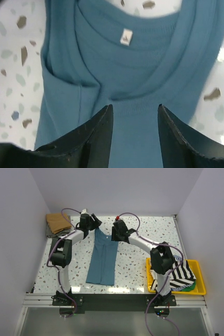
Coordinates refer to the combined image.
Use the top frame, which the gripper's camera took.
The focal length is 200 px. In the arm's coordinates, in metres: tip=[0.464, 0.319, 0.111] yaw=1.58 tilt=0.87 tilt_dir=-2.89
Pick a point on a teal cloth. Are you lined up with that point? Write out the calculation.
Teal cloth: pixel (132, 62)
Spot straight below the gripper: (156, 98)
Offset right in the picture ≈ -0.029 m
Offset up in the picture ≈ 0.041 m
Picture right, in the arm's axes = (cos(yaw), sin(yaw)) = (cos(1.58), sin(1.58)) = (-0.009, 1.000)
Picture up, in the arm's axes = (-sin(yaw), cos(yaw)) = (-1.000, -0.009)
Move = offset right · picture right + offset up · picture up = -0.029 · (-0.009, 1.000) + 0.041 · (-1.000, -0.009) = (-0.041, -0.029) m
Goal = tip + move = (0.464, 0.319) + (-0.041, -0.029) = (0.423, 0.290) m
Length of the move = √((-0.041)² + (-0.029)²) = 0.050 m
Lined up (within 0.02 m)? 0.050 ≥ 0.02, so no
